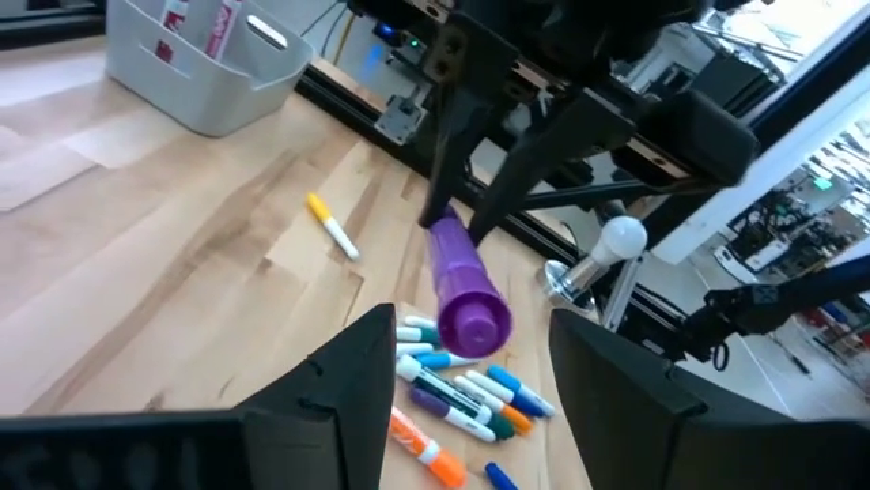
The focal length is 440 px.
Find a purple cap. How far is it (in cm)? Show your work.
Location: (427, 400)
Opposite edges: (409, 392), (447, 411)
Apparent span = √((447 − 409)² + (411 − 392)²) = 42 px
Actual span ≈ 3.5 cm
Depth = focal length × actual span / apparent span = 440 × 3.5 / 42 = 36.7 cm
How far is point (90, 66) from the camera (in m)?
0.416
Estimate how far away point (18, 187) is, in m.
0.294
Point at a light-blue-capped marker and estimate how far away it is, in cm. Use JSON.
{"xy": [496, 372], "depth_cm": 43.6}
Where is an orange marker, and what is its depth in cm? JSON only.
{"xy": [442, 463], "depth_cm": 32.2}
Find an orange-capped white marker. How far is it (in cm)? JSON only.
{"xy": [318, 208], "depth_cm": 45.6}
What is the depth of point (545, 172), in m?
0.183
